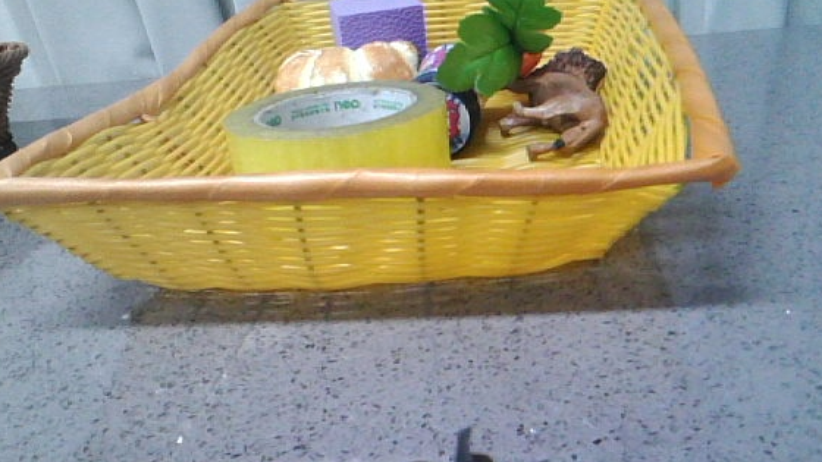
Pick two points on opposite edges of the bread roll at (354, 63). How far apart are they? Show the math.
True size: about 9.4 cm
Opposite edges: (277, 71), (418, 58)
Size in the image = sqrt((418 - 277)^2 + (71 - 58)^2) = 142 px
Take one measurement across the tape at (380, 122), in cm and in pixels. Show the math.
True size: about 10.6 cm
Opposite edges: (225, 130), (446, 122)
Size in the image = sqrt((446 - 225)^2 + (130 - 122)^2) = 221 px
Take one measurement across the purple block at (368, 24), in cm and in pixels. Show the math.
True size: about 6.3 cm
Opposite edges: (332, 24), (424, 24)
Size in the image = 424 - 332 = 92 px
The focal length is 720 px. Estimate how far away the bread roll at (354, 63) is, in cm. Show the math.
Distance from the camera = focal length * true size / size in the image = 720 * 9.4 / 142 = 47.7 cm
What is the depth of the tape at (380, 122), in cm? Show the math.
Distance from the camera = focal length * true size / size in the image = 720 * 10.6 / 221 = 34.5 cm
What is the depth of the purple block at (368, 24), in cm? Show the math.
Distance from the camera = focal length * true size / size in the image = 720 * 6.3 / 92 = 49.3 cm
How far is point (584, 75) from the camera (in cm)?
45.2
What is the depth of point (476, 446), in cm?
22.7
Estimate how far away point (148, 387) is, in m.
0.272
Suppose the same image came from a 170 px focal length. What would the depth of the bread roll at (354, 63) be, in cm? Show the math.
Distance from the camera = focal length * true size / size in the image = 170 * 9.4 / 142 = 11.3 cm
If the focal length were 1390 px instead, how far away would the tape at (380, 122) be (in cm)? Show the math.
Distance from the camera = focal length * true size / size in the image = 1390 * 10.6 / 221 = 66.7 cm
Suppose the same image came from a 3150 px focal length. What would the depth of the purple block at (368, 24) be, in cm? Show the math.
Distance from the camera = focal length * true size / size in the image = 3150 * 6.3 / 92 = 215.7 cm
